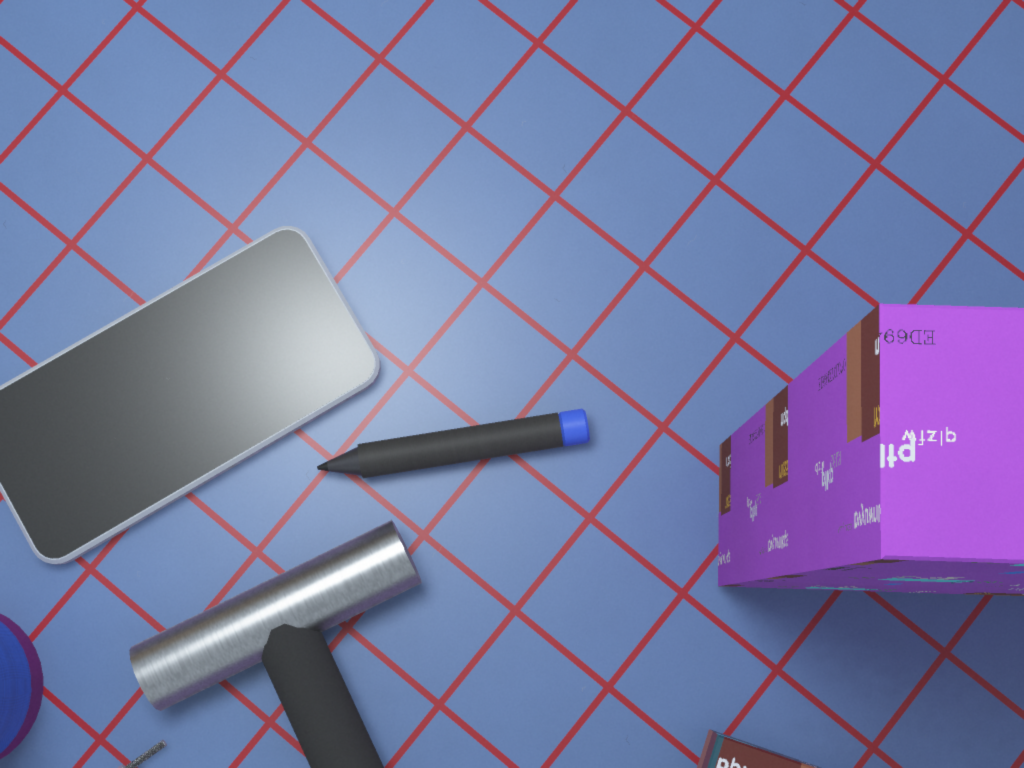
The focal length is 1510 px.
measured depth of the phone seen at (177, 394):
0.599 m
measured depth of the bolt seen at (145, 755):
0.582 m
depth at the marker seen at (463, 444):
0.589 m
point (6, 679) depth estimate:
0.548 m
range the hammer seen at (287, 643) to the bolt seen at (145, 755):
0.074 m
